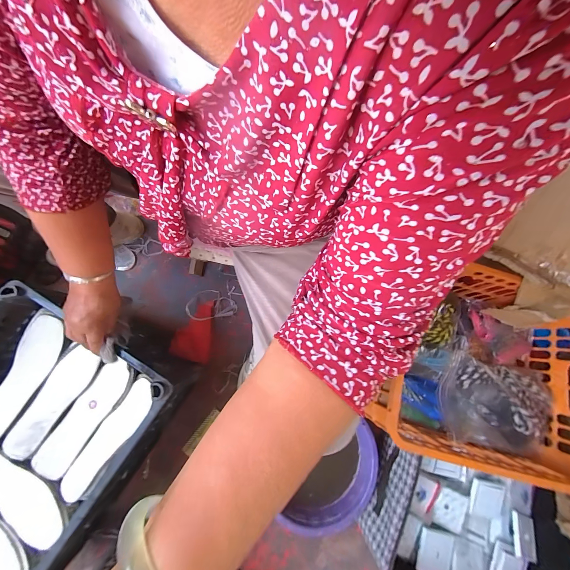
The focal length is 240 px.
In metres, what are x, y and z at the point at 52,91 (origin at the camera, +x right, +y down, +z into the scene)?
(-0.170, -0.142, 0.177)

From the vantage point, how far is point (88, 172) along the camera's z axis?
0.970ft

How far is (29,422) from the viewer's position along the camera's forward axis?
0.440 metres

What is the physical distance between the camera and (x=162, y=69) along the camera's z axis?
0.488 feet

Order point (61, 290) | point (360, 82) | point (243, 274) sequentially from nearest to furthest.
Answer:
point (360, 82), point (243, 274), point (61, 290)

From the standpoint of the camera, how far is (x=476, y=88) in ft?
0.297

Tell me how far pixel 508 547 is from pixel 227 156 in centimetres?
100.3

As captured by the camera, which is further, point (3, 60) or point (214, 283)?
point (214, 283)

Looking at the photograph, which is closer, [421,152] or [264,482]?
[421,152]

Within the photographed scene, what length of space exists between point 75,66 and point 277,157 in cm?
13.1

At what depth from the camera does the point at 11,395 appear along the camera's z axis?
447 mm

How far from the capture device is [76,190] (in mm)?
293

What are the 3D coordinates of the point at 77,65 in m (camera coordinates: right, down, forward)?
(-0.125, -0.132, 0.146)

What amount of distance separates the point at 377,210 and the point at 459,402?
2.193ft

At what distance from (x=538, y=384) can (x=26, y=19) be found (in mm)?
977

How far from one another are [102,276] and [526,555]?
112.7 centimetres

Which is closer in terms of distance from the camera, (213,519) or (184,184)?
(213,519)

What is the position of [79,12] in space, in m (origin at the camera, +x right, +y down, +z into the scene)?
(-0.106, -0.140, 0.124)

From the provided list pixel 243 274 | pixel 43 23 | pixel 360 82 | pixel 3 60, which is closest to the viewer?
pixel 360 82

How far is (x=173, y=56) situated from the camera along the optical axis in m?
0.142

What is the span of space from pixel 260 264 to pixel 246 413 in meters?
0.225

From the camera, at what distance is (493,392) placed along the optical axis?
593 mm

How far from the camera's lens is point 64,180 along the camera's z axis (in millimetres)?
276
